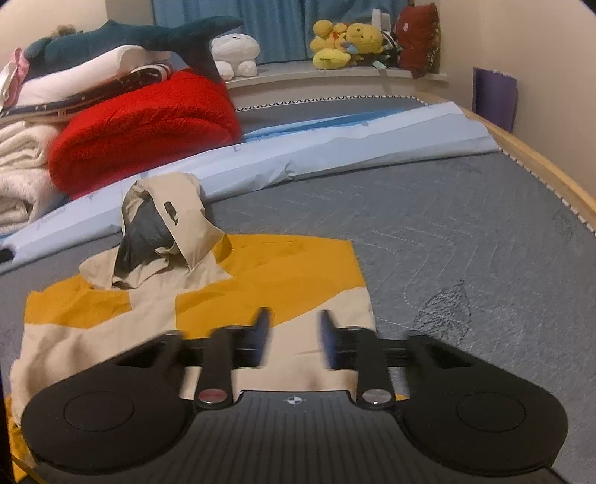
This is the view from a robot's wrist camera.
From the camera, how far is pixel column 137, row 91? [metres] A rough figure will do. Return JSON.
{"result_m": 0.57}

What's the range from the camera to pixel column 157, row 271? [metres] A rough figure will do. Return JSON.
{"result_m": 0.40}

distance camera pixel column 371, row 473
[metres] A rough figure will do. Return JSON.
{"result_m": 0.04}

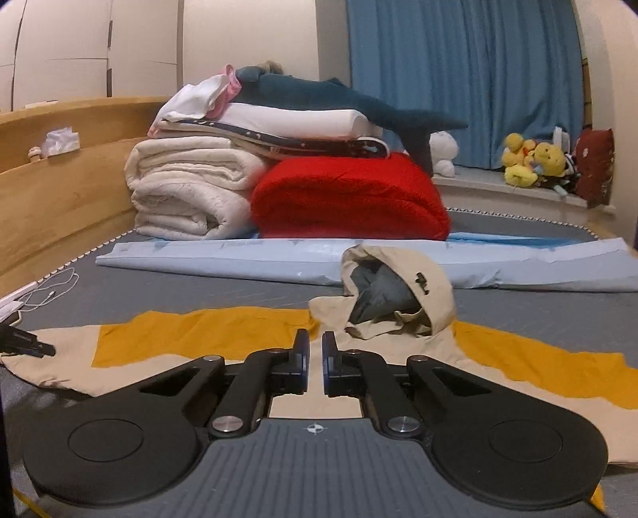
From the camera, how far is pixel column 288, row 331? [metres] A rough figure will do. Return JSON.
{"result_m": 0.50}

What's the range from the camera to pixel column 256, row 23? [metres] A rough figure will do. Return JSON.
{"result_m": 1.11}

distance camera pixel column 234, row 21
[metres] A rough figure will do. Return JSON.
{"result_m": 1.13}

